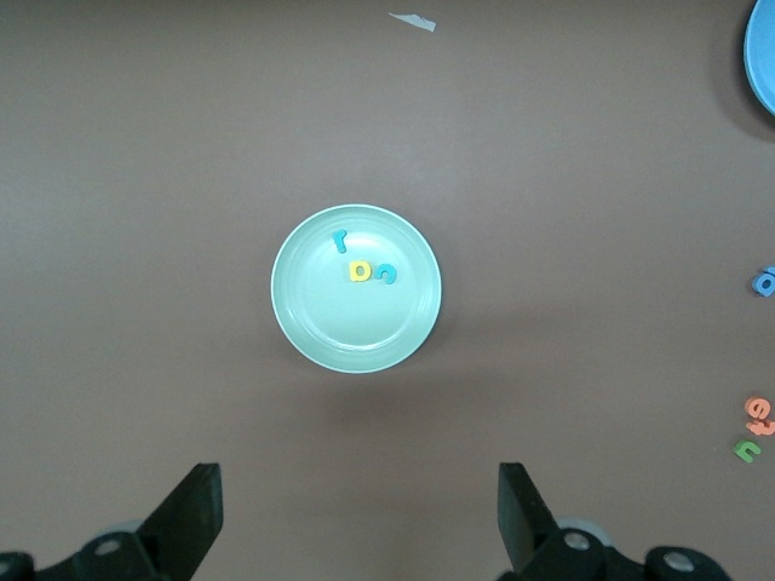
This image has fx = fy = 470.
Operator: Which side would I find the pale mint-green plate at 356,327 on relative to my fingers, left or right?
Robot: left
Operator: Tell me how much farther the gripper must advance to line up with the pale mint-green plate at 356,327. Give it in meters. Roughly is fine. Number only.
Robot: 0.40
